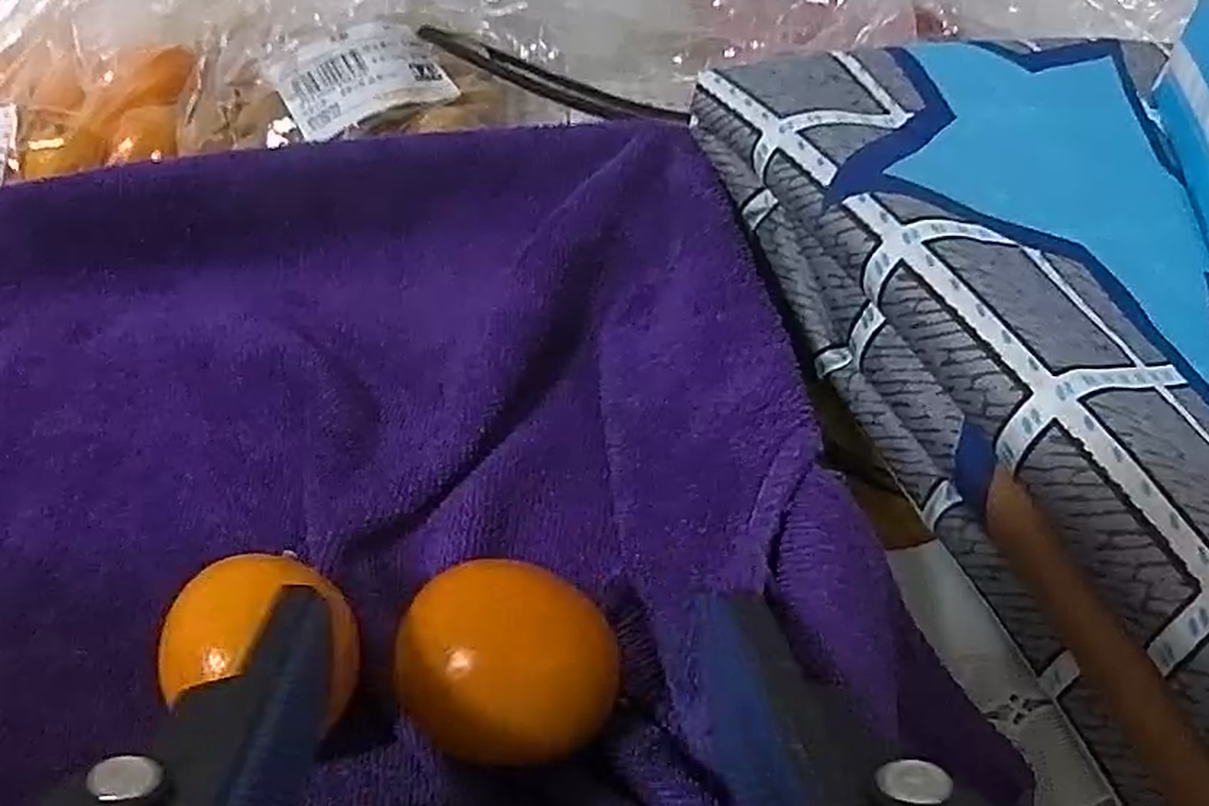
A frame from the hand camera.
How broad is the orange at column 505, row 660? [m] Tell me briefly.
The orange at column 505, row 660 measures 0.033m across.

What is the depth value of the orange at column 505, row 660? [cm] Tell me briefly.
The orange at column 505, row 660 lies at roughly 12.1cm from the camera.

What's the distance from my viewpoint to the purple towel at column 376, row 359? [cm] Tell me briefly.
Measured from the camera, the purple towel at column 376, row 359 is 20.6cm away.

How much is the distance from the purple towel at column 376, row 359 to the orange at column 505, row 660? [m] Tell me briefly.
Straight-line distance, the purple towel at column 376, row 359 to the orange at column 505, row 660: 0.101m.

